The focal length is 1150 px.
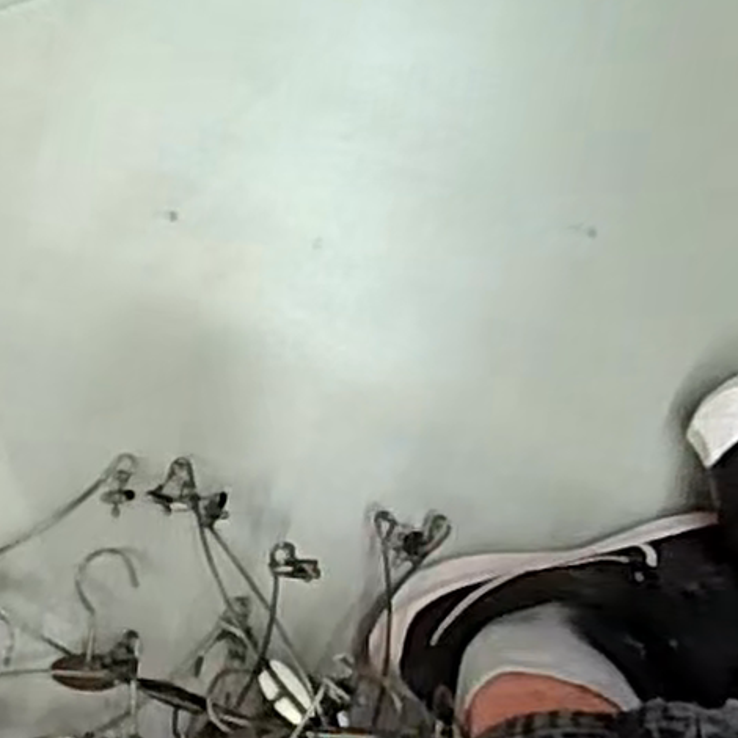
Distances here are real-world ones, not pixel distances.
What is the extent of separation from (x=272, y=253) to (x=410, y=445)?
0.14 m

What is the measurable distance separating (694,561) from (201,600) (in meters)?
0.27

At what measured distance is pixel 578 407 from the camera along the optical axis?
70.0 centimetres

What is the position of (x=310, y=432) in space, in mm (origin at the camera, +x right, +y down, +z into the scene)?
(-36, 37, 675)

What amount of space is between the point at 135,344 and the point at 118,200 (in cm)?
8.3

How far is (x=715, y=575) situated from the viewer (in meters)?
0.64

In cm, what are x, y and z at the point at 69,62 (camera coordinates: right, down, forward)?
(-17.0, -17.3, 64.2)

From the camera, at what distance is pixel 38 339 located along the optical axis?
2.128ft

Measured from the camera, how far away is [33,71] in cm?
64.0

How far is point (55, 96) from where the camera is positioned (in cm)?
64.2

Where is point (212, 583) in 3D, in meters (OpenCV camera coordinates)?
(-0.090, 0.123, 0.653)

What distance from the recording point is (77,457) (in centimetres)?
65.2

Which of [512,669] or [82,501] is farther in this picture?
[82,501]

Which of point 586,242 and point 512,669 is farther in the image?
point 586,242

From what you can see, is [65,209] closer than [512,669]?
No

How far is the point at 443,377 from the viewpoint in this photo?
69.1cm

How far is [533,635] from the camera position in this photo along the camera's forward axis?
58.4cm

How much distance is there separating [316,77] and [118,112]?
0.372 feet

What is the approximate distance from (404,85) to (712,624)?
33.6cm

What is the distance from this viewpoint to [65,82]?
0.64m

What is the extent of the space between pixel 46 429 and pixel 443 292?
0.803ft
